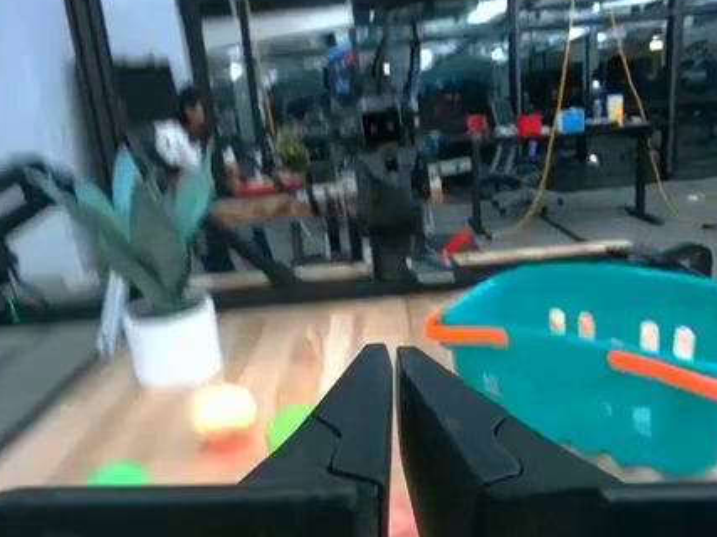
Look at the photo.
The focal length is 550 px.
What's the spatial distance between the spot at 680,121 and the spot at 42,10?
A: 897.9 cm
B: 208.7 cm
C: 432.9 cm
D: 100.6 cm
C
What distance is the spot at 229,366 from the camera at?
A: 59.4 cm
B: 13.6 cm
C: 28.4 cm
D: 124.0 cm
A
Is the spot at 680,121 more than 640 cm from where the picture was taken?
A: Yes
B: No
B
Quick one: the spot at 37,422 or the spot at 42,10, which is farther out from the camera?
A: the spot at 42,10
B: the spot at 37,422
A
What depth would a depth sensor at the camera report for the spot at 383,113?
A: 61.5 cm
B: 41.2 cm
A
Depth reading at the spot at 101,299?
A: 57.8 cm
B: 82.1 cm
B
Estimate the camera's range to the spot at 645,274.
A: 91.2 cm
B: 181.2 cm
C: 45.9 cm
D: 23.1 cm
C
